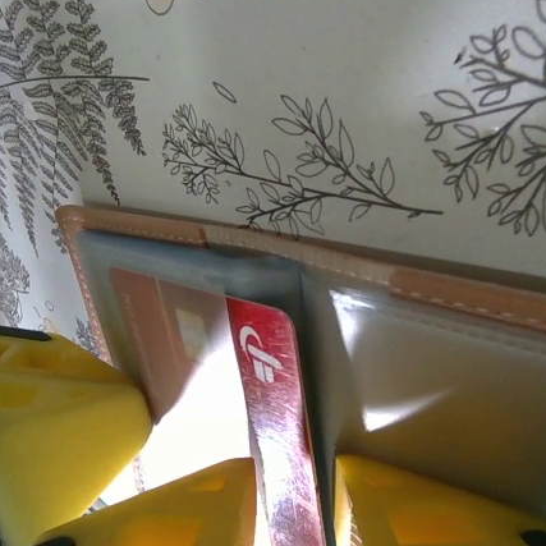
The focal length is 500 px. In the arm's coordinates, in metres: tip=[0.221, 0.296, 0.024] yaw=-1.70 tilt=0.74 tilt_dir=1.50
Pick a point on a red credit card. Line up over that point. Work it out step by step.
Red credit card: at (266, 354)
Going straight down, the gripper lands at: (305, 470)
Gap right in the picture ≈ -0.009 m
Gap up in the picture ≈ 0.023 m
Picture right, in the arm's axes = (cos(yaw), sin(yaw)) = (cos(-1.70), sin(-1.70)) = (-0.129, -0.992)
Picture up, in the arm's axes = (-sin(yaw), cos(yaw)) = (0.992, -0.129)
Move = gap right × picture right + gap up × picture up = -0.009 × (-0.129, -0.992) + 0.023 × (0.992, -0.129) = (0.024, 0.006) m
Target = tip + move = (0.221, 0.296) + (0.024, 0.006) = (0.245, 0.302) m
Distance to move = √(0.024² + 0.006²) = 0.025 m
Already lined up (within 0.02 m)? 0.025 ≥ 0.02, so no
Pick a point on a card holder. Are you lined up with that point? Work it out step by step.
Card holder: at (490, 303)
Going straight down, the gripper lands at: (305, 470)
Gap right in the picture ≈ 0.025 m
Gap up in the picture ≈ 0.042 m
Picture right, in the arm's axes = (cos(yaw), sin(yaw)) = (cos(-1.70), sin(-1.70)) = (-0.129, -0.992)
Picture up, in the arm's axes = (-sin(yaw), cos(yaw)) = (0.992, -0.129)
Move = gap right × picture right + gap up × picture up = 0.025 × (-0.129, -0.992) + 0.042 × (0.992, -0.129) = (0.038, -0.030) m
Target = tip + move = (0.221, 0.296) + (0.038, -0.030) = (0.259, 0.266) m
Distance to move = √(0.038² + (-0.030)²) = 0.048 m
Lined up (within 0.02 m)? 0.048 ≥ 0.02, so no
